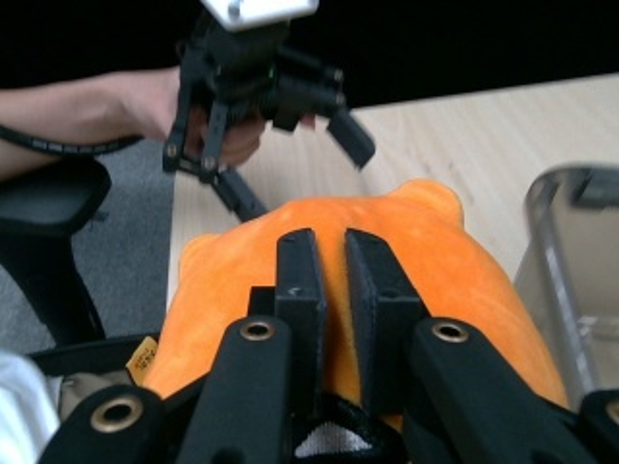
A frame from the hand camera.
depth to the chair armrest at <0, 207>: 34 cm
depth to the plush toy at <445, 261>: 10 cm
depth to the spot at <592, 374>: 17 cm
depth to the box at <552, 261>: 20 cm
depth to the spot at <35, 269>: 44 cm
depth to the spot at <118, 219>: 135 cm
